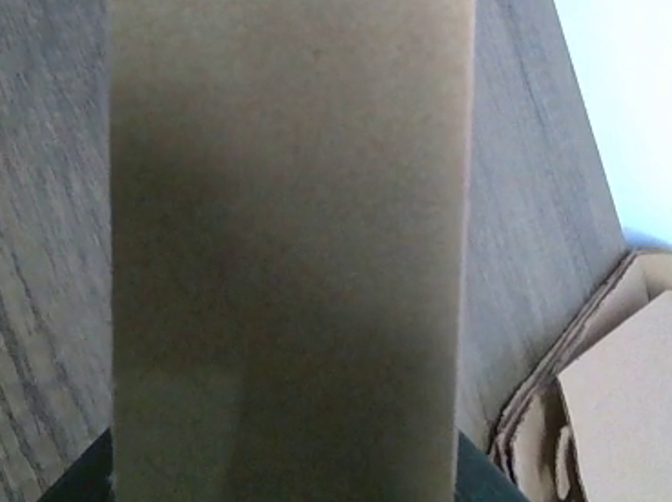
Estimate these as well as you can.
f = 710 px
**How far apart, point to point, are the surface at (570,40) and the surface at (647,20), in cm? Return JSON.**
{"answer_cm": 6}

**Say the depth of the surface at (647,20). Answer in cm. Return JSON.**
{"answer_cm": 54}

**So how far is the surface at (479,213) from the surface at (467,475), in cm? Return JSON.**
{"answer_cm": 34}

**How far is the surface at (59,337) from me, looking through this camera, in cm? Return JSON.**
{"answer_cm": 21}

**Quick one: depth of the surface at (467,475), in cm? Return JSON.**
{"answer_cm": 7}

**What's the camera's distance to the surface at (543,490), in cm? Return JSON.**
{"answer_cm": 38}

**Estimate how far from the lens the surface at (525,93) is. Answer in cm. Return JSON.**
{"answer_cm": 48}

